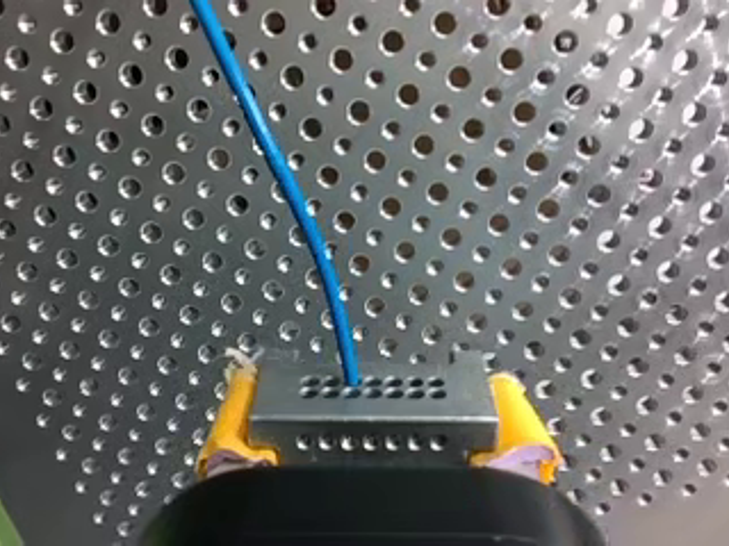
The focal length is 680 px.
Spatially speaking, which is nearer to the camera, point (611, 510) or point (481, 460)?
point (481, 460)

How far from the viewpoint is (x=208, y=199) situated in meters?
0.28

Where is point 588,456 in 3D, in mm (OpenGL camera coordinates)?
(103, -84, -314)

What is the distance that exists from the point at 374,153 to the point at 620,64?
0.319 ft

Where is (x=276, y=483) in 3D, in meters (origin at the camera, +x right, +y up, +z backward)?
(-0.012, -0.029, -0.093)

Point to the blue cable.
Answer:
(285, 178)

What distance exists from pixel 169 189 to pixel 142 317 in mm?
61

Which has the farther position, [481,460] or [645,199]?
[645,199]

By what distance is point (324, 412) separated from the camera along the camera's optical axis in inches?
4.77

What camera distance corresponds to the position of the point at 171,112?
0.896ft

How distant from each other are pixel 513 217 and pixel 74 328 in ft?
0.65

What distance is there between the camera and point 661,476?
1.047 ft

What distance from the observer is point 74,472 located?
1.102 feet

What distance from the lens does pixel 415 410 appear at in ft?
0.40

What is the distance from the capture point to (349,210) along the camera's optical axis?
0.925ft

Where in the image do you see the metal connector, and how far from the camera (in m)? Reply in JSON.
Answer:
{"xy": [374, 399], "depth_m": 0.125}

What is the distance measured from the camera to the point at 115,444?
32.9cm

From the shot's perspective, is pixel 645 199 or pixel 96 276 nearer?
pixel 645 199

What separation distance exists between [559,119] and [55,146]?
20.0cm
